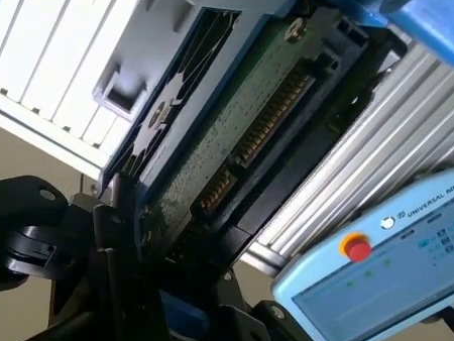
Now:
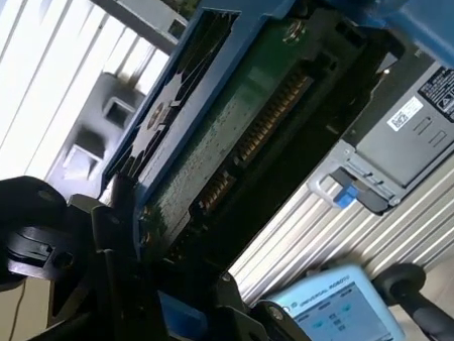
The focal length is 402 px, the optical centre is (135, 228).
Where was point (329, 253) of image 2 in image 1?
[443, 153]
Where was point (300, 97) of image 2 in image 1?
moved
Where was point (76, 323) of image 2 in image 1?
on the gripper
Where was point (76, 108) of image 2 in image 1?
out of view
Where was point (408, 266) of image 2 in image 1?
out of view
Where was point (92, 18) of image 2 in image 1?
out of view
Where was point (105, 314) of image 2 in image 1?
on the gripper
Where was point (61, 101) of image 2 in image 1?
out of view
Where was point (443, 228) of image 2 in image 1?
out of view
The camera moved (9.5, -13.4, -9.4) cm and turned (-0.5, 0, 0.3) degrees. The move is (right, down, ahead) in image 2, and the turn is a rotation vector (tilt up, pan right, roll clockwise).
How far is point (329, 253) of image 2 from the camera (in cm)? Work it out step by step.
In image 1: (443, 153)
Lens distortion: too large to triangulate
Depth ≈ 57.8 cm
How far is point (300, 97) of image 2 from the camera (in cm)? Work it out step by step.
In image 1: it moved, so can't triangulate
Depth ≈ 9.6 cm
